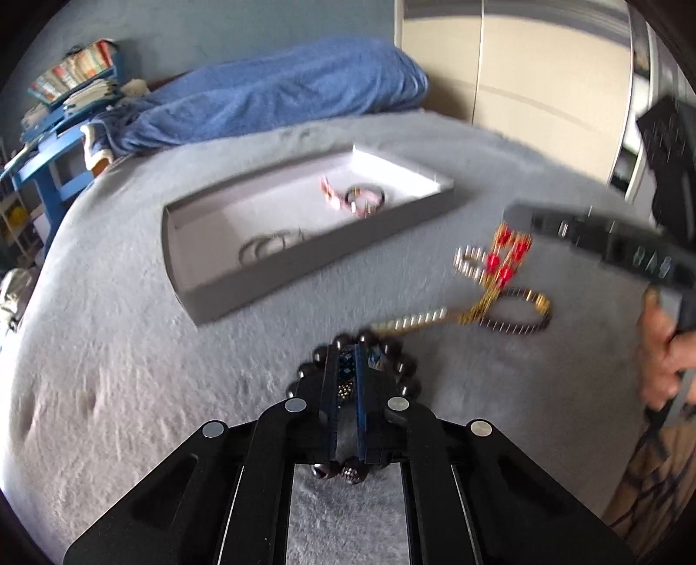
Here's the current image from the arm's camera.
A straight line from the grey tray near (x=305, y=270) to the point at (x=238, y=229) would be 0.116 m long.
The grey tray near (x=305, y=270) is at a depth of 0.207 m.
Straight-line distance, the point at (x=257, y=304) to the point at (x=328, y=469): 0.128 m.
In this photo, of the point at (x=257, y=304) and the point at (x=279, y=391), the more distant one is the point at (x=257, y=304).
